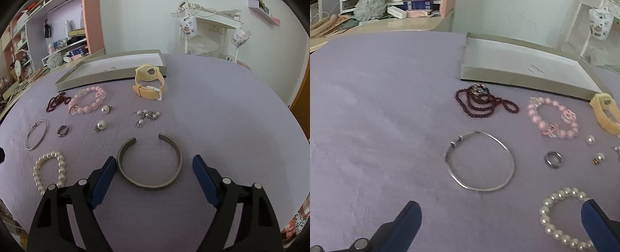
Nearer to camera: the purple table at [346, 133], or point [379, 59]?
The purple table at [346, 133]
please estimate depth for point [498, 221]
14.6 centimeters
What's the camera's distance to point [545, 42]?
90.3 centimeters
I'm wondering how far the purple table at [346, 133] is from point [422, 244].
15.6 centimeters
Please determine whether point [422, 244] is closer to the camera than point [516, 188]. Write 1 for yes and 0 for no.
1
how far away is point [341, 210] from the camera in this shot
13.8 centimeters
